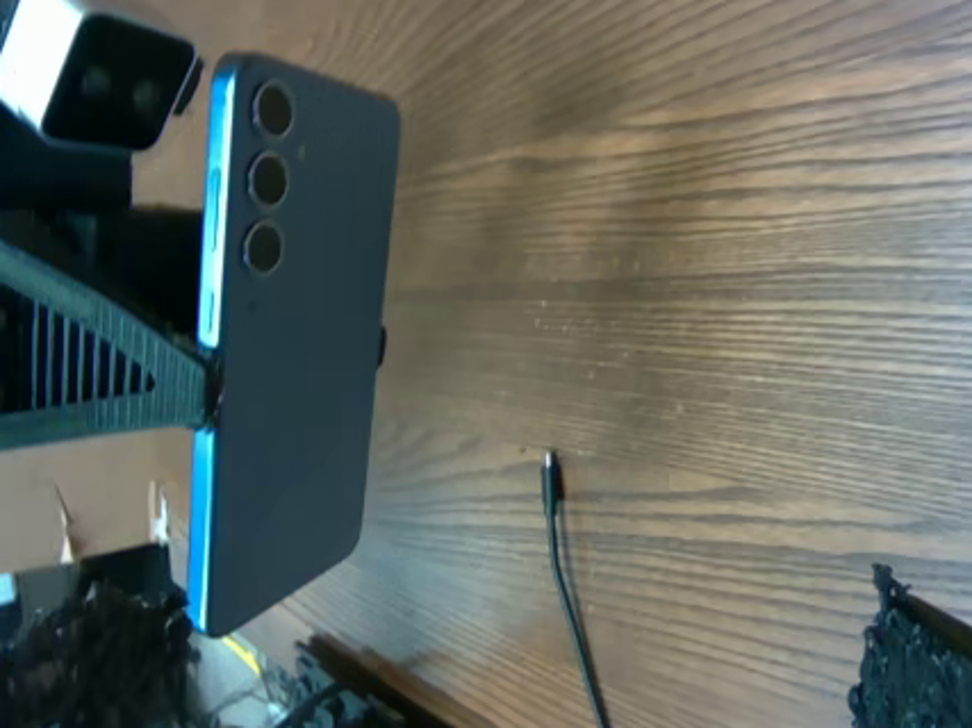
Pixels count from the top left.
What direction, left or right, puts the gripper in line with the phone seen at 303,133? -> left
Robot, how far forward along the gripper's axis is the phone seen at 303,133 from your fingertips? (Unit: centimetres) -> 13.0 cm
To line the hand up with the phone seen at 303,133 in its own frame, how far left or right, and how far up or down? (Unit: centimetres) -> left by 5.7 cm and up by 4.5 cm
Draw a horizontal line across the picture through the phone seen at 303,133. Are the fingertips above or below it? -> below
